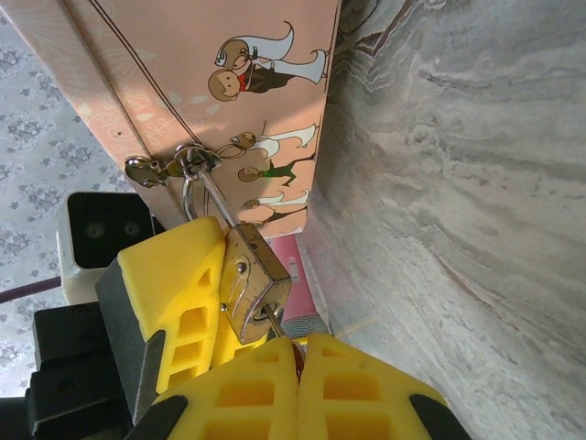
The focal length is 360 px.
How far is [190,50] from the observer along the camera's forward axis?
0.352 feet

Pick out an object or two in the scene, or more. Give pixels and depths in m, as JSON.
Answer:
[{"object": "pink box", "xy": [183, 82], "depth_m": 0.115}, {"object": "small brass padlock", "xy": [253, 279], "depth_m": 0.105}]

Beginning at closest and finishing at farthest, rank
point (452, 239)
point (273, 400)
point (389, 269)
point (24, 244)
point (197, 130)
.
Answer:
point (273, 400), point (452, 239), point (197, 130), point (389, 269), point (24, 244)

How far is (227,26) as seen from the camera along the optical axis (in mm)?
104

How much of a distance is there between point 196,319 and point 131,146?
66mm

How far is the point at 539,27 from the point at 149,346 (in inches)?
4.76

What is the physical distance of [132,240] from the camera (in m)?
0.186

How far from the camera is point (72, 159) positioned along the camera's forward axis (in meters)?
0.580

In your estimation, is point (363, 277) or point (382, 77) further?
point (363, 277)

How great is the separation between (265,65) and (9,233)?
63.6 centimetres

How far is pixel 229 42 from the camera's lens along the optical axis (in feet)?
0.357

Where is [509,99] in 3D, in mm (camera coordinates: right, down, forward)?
(43, -24, 71)

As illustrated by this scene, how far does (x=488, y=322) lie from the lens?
0.096 metres

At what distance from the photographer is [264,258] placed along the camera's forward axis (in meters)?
0.105

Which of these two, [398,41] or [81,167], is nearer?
[398,41]

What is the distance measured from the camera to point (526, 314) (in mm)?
81

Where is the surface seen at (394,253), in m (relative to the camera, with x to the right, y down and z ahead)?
(0.040, 0.014, 0.146)

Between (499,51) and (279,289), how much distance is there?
7.6cm
